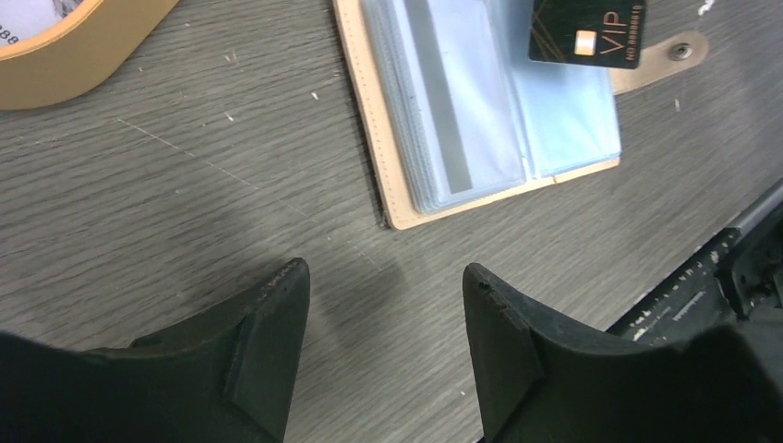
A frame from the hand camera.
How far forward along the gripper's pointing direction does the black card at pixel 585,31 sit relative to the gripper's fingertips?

~4.0 inches

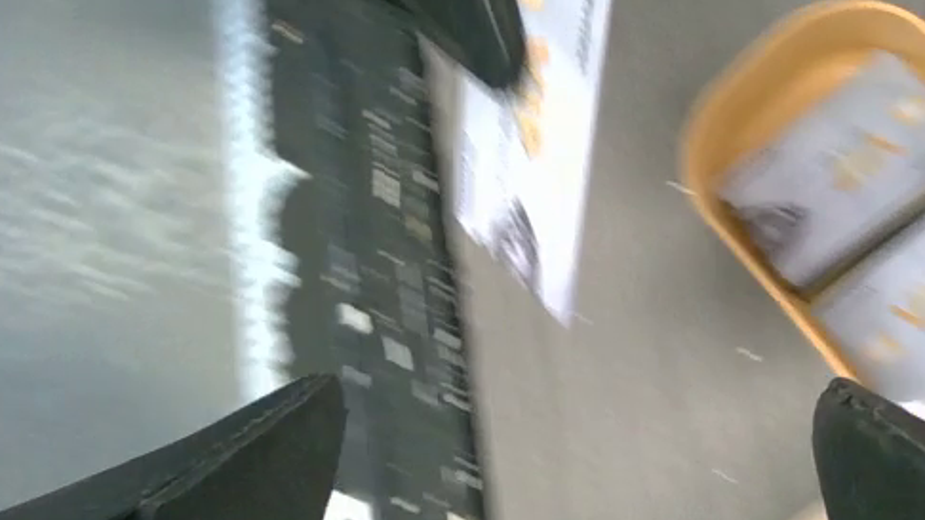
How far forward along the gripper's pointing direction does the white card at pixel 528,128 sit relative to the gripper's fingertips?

~2.6 inches

